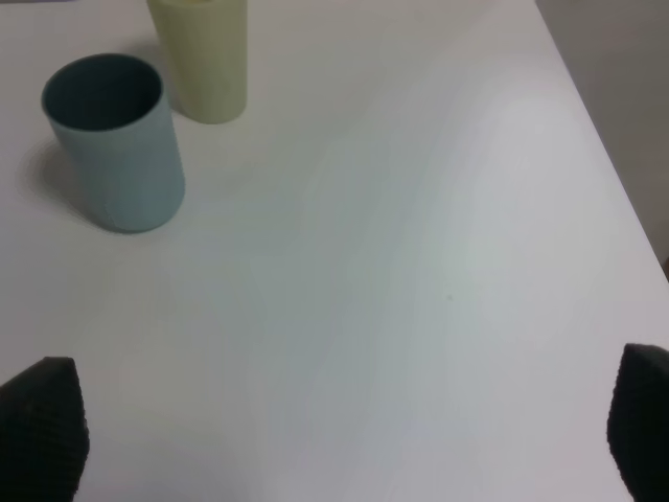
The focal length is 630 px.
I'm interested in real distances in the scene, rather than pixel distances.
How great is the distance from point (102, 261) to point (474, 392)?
0.820 feet

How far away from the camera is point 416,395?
36.8 centimetres

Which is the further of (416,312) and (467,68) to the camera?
(467,68)

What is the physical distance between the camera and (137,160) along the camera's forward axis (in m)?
0.370

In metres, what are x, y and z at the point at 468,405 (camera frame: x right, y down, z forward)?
(0.079, 0.087, 0.366)

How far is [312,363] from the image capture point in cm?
37.8

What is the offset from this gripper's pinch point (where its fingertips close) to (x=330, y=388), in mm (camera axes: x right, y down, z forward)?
(-5, 48, 249)

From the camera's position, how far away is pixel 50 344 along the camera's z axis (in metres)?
0.381

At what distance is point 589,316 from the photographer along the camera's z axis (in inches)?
15.89

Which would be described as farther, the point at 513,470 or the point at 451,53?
the point at 451,53

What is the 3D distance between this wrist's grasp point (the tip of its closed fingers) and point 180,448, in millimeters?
254

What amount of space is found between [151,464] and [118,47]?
1.205 feet

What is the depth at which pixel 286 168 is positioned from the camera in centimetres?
47.1

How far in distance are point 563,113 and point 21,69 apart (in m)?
0.447

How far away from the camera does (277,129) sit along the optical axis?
496 mm

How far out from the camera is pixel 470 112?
0.514 metres

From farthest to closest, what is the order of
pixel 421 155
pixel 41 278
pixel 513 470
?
pixel 421 155, pixel 41 278, pixel 513 470

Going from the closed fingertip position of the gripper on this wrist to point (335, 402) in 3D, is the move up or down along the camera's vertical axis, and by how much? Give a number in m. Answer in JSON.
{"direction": "down", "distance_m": 0.054}

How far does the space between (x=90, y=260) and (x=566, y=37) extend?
23.98 inches

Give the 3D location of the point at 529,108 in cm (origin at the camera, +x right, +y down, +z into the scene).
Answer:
(16.2, -12.0, 51.9)

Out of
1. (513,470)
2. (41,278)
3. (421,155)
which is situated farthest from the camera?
(421,155)

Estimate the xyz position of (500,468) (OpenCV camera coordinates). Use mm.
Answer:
(91, 116, 345)

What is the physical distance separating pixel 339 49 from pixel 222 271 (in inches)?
9.85

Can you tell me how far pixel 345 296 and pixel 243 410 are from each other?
0.098m

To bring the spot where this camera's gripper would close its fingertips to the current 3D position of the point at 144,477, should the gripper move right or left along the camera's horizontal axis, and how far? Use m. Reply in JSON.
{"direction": "left", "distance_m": 0.104}

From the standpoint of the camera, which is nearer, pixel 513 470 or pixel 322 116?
pixel 513 470

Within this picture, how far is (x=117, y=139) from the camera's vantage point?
34.8 centimetres
